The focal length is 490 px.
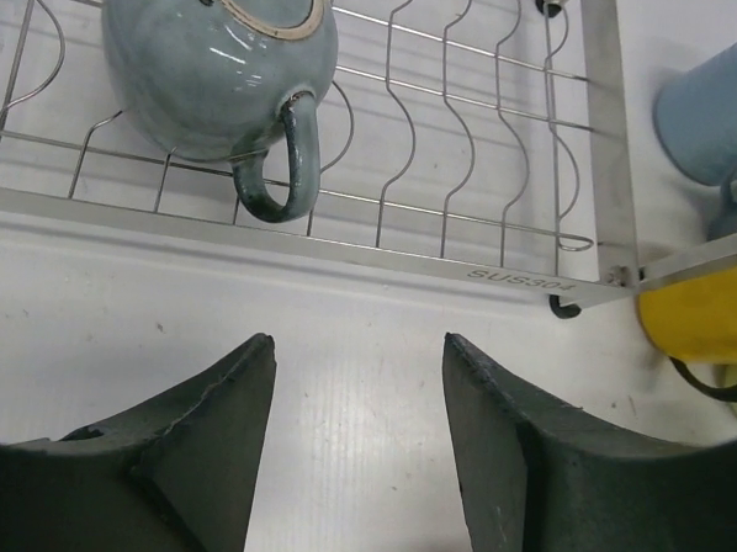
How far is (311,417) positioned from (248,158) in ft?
0.48

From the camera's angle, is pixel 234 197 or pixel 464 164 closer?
pixel 234 197

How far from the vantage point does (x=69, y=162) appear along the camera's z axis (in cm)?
26.8

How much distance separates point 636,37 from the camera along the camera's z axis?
0.45 meters

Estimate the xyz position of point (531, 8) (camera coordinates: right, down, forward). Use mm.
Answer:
(139, -228, 414)

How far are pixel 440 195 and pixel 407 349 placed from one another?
0.11 m

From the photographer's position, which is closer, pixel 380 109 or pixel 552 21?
pixel 380 109

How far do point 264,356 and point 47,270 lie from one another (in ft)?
0.61

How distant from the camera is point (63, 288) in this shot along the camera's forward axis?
0.825ft

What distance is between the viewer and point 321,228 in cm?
30.5

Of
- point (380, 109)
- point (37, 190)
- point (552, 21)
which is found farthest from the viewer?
point (552, 21)

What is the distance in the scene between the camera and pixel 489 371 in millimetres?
111

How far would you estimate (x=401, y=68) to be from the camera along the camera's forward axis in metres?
0.36

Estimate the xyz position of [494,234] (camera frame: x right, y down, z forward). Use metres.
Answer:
(0.089, -0.029, 0.344)

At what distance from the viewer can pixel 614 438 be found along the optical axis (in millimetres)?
73

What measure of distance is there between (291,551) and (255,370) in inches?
7.16

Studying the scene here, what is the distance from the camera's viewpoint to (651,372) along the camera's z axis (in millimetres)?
356

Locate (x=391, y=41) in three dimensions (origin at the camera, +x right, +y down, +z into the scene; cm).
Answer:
(1.7, -17.4, 35.9)

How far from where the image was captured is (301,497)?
26.2 cm

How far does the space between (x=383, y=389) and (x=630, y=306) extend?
0.21m

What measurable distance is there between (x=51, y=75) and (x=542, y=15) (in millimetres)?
377

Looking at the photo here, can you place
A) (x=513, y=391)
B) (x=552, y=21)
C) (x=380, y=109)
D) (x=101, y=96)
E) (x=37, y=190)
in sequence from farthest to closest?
(x=552, y=21) → (x=380, y=109) → (x=101, y=96) → (x=37, y=190) → (x=513, y=391)
